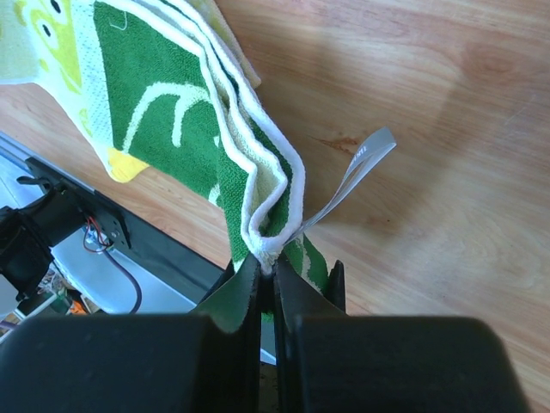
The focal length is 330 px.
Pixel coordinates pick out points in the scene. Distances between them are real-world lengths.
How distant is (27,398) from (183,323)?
14 mm

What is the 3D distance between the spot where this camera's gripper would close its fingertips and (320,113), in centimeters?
8.0

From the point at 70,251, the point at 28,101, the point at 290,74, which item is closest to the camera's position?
the point at 290,74

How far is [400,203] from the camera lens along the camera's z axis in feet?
0.60

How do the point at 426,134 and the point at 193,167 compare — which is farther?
the point at 193,167

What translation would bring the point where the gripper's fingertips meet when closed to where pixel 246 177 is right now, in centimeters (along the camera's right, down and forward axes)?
(-1.0, -3.3, 0.4)

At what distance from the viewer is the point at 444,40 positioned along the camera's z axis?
12.8cm

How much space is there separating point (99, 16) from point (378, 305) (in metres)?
0.27

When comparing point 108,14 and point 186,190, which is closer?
point 108,14

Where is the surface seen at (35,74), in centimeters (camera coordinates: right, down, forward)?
(-21.7, -12.0, 30.3)

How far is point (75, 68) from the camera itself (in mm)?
265

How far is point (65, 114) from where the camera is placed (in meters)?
0.34

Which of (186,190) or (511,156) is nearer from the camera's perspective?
(511,156)

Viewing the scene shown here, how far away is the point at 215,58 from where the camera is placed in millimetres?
169

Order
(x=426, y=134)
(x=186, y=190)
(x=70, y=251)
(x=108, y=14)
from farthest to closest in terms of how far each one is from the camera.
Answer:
(x=70, y=251) > (x=186, y=190) > (x=108, y=14) > (x=426, y=134)

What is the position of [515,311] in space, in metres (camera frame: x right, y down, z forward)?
(0.138, 0.060, 0.185)

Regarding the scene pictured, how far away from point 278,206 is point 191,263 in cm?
27.3

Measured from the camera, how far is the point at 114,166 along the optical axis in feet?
1.07

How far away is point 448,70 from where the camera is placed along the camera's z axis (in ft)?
0.44

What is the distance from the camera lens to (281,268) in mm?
110

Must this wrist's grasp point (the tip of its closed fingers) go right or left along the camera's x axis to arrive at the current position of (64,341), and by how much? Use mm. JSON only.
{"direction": "left", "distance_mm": 19}

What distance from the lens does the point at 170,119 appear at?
22.0cm

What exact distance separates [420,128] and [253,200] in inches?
3.31

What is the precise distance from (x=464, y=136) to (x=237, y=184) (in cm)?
10.4

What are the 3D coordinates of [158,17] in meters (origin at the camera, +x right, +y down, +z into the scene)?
(-0.060, -0.100, 0.176)

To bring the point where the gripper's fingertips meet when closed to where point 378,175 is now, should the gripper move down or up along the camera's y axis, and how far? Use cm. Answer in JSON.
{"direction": "up", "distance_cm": 3.7}

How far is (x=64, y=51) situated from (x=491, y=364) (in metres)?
0.33
